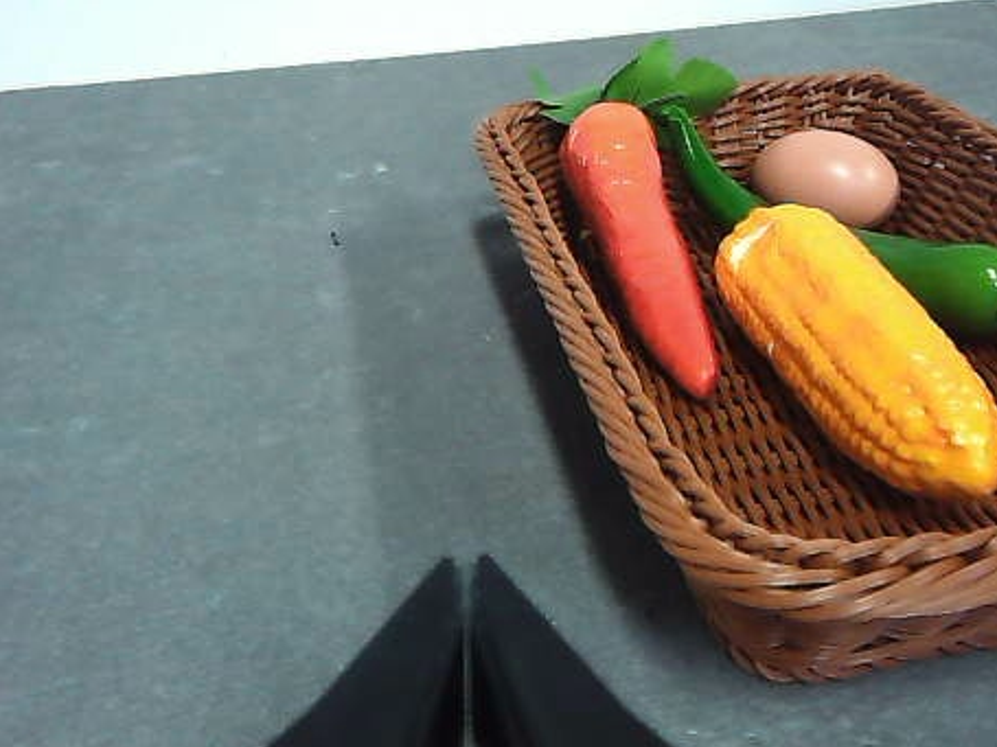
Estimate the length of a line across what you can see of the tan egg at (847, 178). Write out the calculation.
Actual size ≈ 5.9 cm
Endpoints: (758, 153), (899, 194)
Apparent size = √((899 − 758)² + (194 − 153)²) = 147 px
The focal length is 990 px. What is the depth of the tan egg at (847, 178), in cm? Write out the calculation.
Distance from the camera = focal length × actual size ÷ apparent size = 990 × 5.9 ÷ 147 = 39.7 cm
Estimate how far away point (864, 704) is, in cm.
24.8
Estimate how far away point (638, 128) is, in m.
0.396
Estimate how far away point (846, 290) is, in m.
0.304
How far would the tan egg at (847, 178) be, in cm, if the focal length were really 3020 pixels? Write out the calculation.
Distance from the camera = focal length × actual size ÷ apparent size = 3020 × 5.9 ÷ 147 = 121.2 cm
